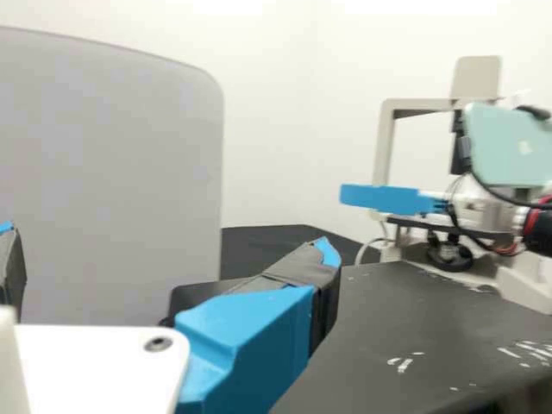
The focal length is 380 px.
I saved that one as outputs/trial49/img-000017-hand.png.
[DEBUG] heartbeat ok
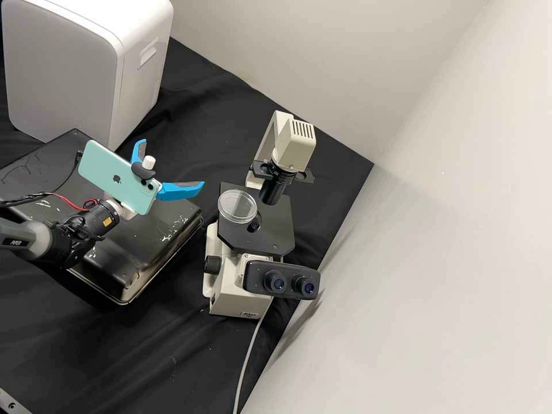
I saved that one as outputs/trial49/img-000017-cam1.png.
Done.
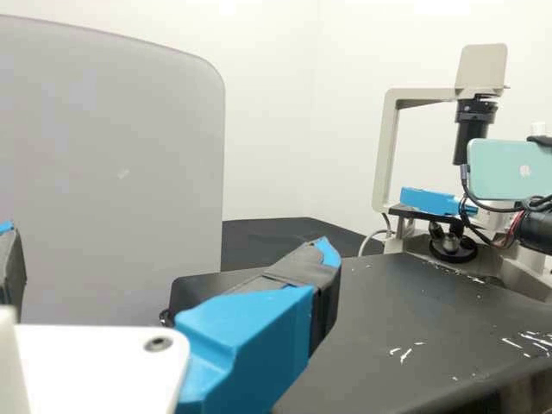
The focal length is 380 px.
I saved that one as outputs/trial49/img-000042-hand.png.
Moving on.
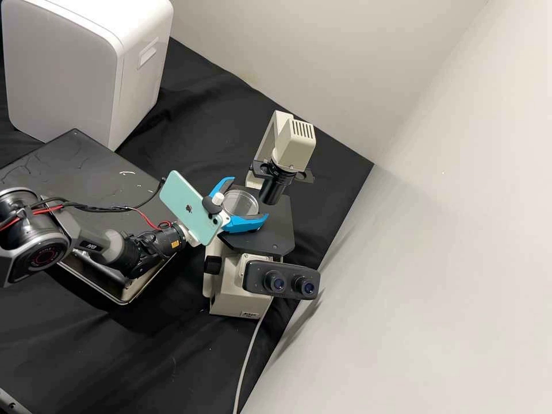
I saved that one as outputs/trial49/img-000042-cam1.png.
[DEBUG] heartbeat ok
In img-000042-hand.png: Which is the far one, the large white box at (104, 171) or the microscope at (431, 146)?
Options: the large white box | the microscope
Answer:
the microscope
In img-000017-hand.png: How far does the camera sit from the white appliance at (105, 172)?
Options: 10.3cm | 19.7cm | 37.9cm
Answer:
37.9cm
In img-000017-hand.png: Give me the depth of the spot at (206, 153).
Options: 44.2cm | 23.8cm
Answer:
44.2cm
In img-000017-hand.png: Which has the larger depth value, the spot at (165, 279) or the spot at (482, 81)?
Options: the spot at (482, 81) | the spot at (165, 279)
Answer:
the spot at (482, 81)
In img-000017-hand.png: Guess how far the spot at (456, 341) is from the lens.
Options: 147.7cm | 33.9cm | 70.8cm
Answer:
33.9cm
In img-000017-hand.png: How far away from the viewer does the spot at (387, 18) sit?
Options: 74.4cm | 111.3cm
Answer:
111.3cm
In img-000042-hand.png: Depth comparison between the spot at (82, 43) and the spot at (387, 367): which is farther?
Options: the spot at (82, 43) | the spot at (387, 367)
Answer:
the spot at (82, 43)
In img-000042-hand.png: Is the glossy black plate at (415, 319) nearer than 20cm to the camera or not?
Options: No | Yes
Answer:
No
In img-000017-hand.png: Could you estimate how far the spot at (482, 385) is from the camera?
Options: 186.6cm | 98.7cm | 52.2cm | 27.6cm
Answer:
27.6cm
